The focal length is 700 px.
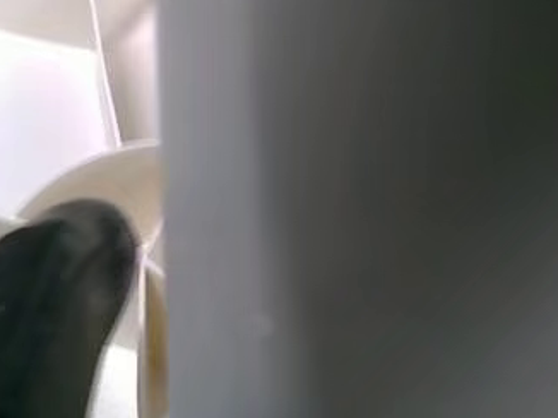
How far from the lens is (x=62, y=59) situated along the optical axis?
8.77 inches

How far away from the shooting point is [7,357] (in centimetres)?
6.0

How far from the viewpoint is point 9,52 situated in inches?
8.80

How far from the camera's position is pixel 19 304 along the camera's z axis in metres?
0.06

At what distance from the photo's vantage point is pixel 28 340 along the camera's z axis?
0.06 meters

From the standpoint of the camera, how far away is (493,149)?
0.250 ft
